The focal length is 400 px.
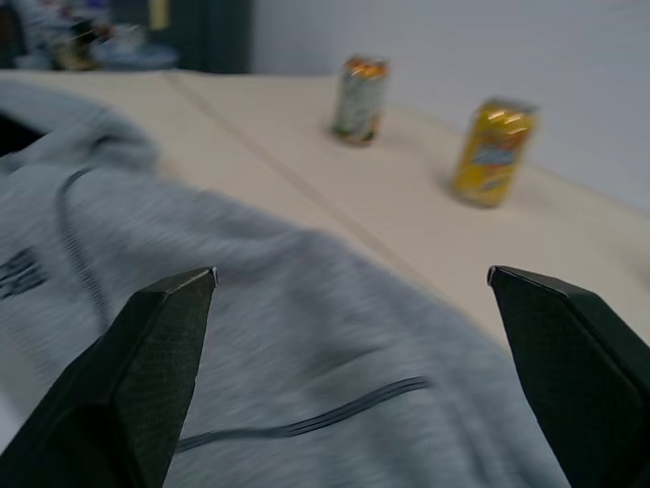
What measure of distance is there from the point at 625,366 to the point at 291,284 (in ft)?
0.53

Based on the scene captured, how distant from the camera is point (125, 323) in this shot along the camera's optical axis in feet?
0.23

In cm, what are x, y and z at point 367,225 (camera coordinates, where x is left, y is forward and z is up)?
(-4.3, 36.1, 1.6)

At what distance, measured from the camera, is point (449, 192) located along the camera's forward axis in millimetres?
440

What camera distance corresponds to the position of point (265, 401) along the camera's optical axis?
0.565 ft

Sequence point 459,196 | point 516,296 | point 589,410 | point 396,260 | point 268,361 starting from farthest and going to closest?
point 459,196, point 396,260, point 268,361, point 516,296, point 589,410

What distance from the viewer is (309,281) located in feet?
0.68

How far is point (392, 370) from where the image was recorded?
0.539 feet

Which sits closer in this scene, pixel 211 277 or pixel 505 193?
pixel 211 277

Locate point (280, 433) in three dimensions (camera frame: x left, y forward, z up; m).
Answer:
(0.015, 0.158, -0.075)

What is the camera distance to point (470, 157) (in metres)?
0.40

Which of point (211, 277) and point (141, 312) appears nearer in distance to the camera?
point (141, 312)

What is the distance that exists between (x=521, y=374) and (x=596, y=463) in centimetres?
2.5

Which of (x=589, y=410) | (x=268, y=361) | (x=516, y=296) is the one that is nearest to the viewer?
(x=589, y=410)

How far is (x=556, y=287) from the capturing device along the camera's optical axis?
0.08m

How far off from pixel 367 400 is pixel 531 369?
0.286 ft

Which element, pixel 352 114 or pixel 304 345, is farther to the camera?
pixel 352 114

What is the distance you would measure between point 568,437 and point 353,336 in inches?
4.47

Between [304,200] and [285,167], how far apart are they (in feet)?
0.26

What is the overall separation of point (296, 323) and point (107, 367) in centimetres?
13.7

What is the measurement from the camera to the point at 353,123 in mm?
502

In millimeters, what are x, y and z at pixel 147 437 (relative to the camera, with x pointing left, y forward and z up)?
(28, 65, -32)

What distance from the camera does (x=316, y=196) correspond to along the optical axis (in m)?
0.39
